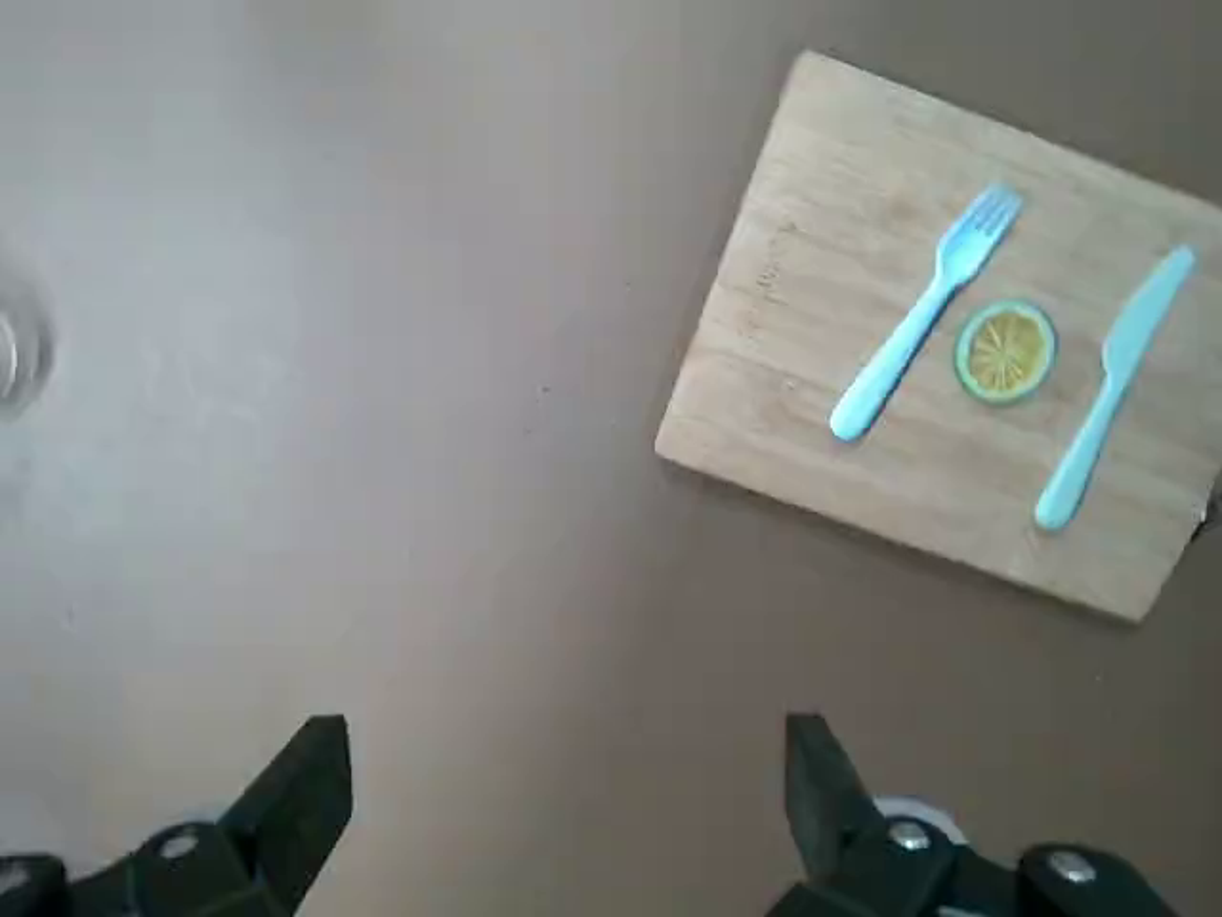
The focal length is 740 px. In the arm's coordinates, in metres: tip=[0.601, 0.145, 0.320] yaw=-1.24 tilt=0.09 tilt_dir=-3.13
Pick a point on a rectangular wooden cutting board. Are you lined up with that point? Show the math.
Rectangular wooden cutting board: at (871, 163)
Where the gripper would land: (616, 448)
Offset right in the image ~ 0.144 m
Offset up in the image ~ 0.165 m
Image right, in the arm's axes = (cos(yaw), sin(yaw)) = (cos(-1.24), sin(-1.24)) = (0.325, -0.946)
Image up, in the arm's axes = (-sin(yaw), cos(yaw)) = (0.946, 0.325)
Move = offset right * image right + offset up * image up = 0.144 * (0.325, -0.946) + 0.165 * (0.946, 0.325) = (0.203, -0.083) m
Goal = tip + move = (0.601, 0.145) + (0.203, -0.083) = (0.804, 0.062) m
Distance to move = sqrt(0.203**2 + (-0.083)**2) = 0.219 m
Lined up (within 0.02 m)? 0.219 >= 0.02, so no
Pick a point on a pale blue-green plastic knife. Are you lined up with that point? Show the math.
Pale blue-green plastic knife: at (1131, 335)
Where the gripper would land: (616, 448)
Offset right in the image ~ 0.302 m
Offset up in the image ~ 0.069 m
Image right, in the arm's axes = (cos(yaw), sin(yaw)) = (cos(-1.24), sin(-1.24)) = (0.325, -0.946)
Image up, in the arm's axes = (-sin(yaw), cos(yaw)) = (0.946, 0.325)
Move = offset right * image right + offset up * image up = 0.302 * (0.325, -0.946) + 0.069 * (0.946, 0.325) = (0.163, -0.263) m
Goal = tip + move = (0.601, 0.145) + (0.163, -0.263) = (0.764, -0.118) m
Distance to move = sqrt(0.163**2 + (-0.263)**2) = 0.309 m
Lined up (within 0.02 m)? 0.309 >= 0.02, so no
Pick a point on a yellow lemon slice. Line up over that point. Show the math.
Yellow lemon slice: at (1007, 342)
Where the gripper would land: (616, 448)
Offset right in the image ~ 0.230 m
Offset up in the image ~ 0.065 m
Image right, in the arm's axes = (cos(yaw), sin(yaw)) = (cos(-1.24), sin(-1.24)) = (0.325, -0.946)
Image up, in the arm's axes = (-sin(yaw), cos(yaw)) = (0.946, 0.325)
Move = offset right * image right + offset up * image up = 0.230 * (0.325, -0.946) + 0.065 * (0.946, 0.325) = (0.136, -0.196) m
Goal = tip + move = (0.601, 0.145) + (0.136, -0.196) = (0.737, -0.051) m
Distance to move = sqrt(0.136**2 + (-0.196)**2) = 0.239 m
Lined up already (within 0.02 m)? 0.239 >= 0.02, so no
